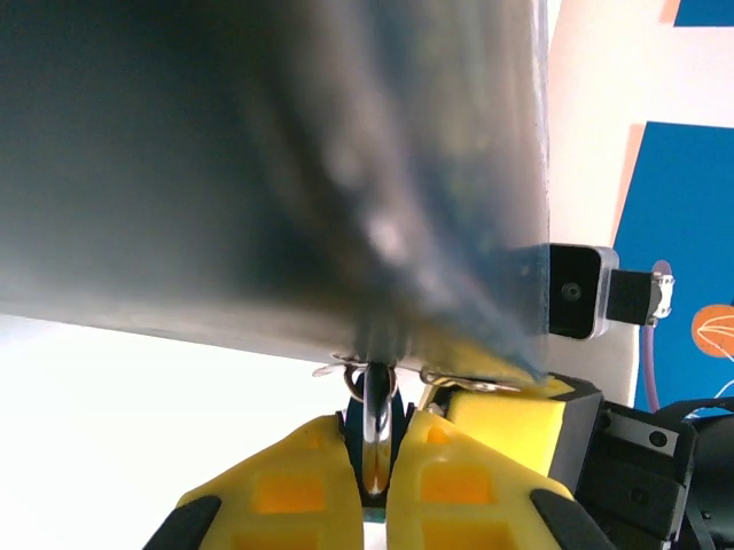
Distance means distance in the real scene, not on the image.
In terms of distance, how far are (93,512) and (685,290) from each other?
61.2cm

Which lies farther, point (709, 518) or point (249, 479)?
point (709, 518)

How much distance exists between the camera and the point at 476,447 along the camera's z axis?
75mm

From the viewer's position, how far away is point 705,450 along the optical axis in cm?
21.0

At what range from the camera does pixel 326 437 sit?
8.0 cm

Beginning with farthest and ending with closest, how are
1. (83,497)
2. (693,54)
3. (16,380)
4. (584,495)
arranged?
(693,54) > (584,495) > (83,497) > (16,380)

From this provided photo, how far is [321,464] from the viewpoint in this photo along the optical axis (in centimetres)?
7.1

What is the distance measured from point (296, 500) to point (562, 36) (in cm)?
66.8

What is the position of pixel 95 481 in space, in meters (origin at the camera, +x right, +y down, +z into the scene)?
(-0.075, 0.057, 0.123)

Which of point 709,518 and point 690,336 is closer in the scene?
point 709,518

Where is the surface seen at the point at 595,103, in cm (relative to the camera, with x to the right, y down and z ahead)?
(28.8, -21.6, 56.5)

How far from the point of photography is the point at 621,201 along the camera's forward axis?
55.7 cm

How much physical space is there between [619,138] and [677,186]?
0.088 meters

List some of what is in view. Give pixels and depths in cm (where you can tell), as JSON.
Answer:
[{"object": "padlock", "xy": [376, 426], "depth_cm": 7.8}, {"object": "box", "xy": [264, 160]}]

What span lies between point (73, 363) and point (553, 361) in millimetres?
186

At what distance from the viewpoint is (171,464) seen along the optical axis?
0.483 feet

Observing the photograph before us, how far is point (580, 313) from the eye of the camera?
19.6 cm

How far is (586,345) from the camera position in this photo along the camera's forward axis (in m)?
0.200
